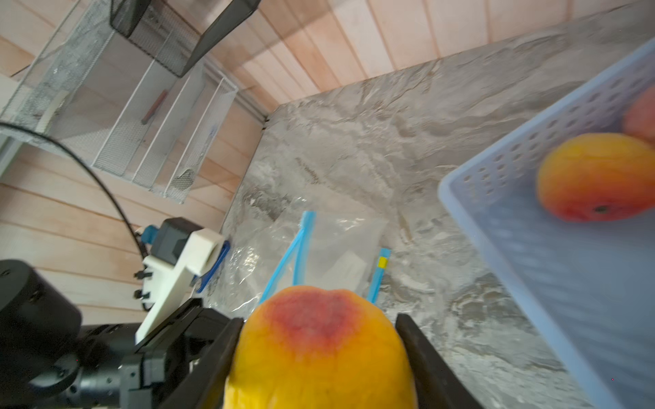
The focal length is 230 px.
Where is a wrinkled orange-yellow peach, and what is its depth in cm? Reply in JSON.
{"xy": [321, 355], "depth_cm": 6.7}
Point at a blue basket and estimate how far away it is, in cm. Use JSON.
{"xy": [576, 273], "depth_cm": 20.3}
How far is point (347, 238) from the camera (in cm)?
37.7
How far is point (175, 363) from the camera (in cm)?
16.3
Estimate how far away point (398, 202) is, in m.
0.342
